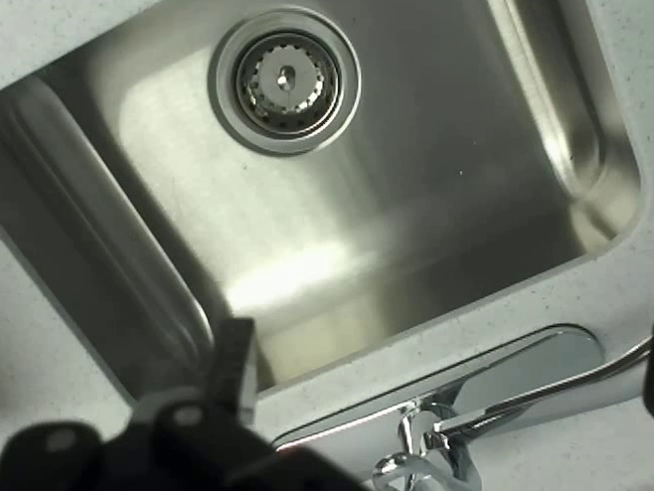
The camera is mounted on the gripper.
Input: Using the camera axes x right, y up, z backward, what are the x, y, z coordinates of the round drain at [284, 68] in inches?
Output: (-0.7, 5.8, -23.1)
